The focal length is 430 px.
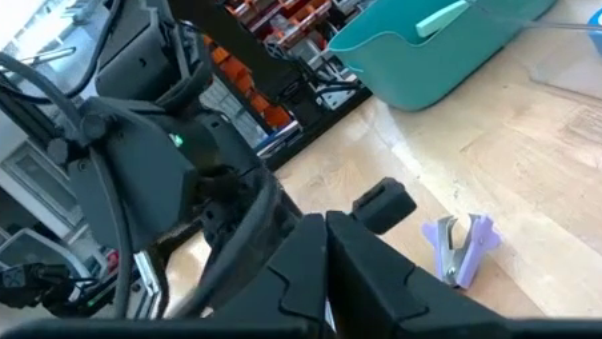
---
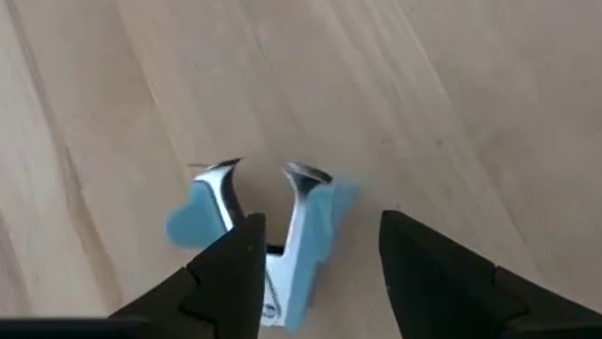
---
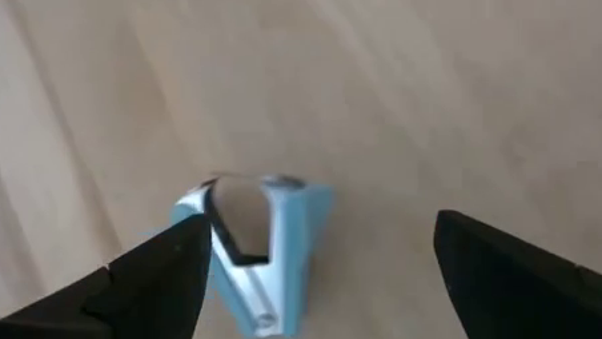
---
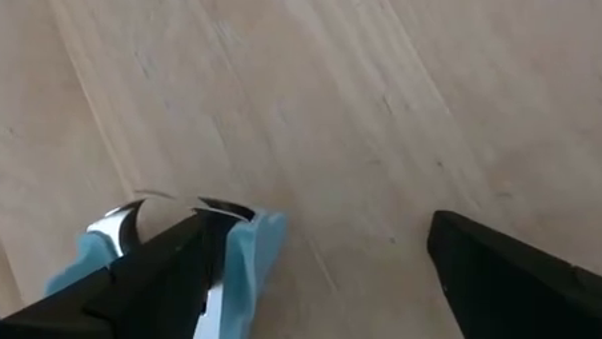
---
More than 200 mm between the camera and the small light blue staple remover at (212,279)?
no
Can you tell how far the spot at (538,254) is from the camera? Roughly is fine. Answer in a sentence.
It's about 82 mm away.
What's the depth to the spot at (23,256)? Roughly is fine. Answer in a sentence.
It's about 127 mm away.
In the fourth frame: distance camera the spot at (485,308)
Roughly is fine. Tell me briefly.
Somewhere near 86 mm.
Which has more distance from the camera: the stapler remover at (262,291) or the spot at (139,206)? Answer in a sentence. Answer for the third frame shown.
The spot at (139,206) is deeper.
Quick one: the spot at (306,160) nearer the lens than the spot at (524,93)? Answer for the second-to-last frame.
no
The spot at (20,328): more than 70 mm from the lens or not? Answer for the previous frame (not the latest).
no
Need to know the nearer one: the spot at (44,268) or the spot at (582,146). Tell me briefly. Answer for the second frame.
Should be the spot at (582,146).
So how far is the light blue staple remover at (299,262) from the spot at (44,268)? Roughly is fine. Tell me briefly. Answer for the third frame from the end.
About 124 mm, straight-line.
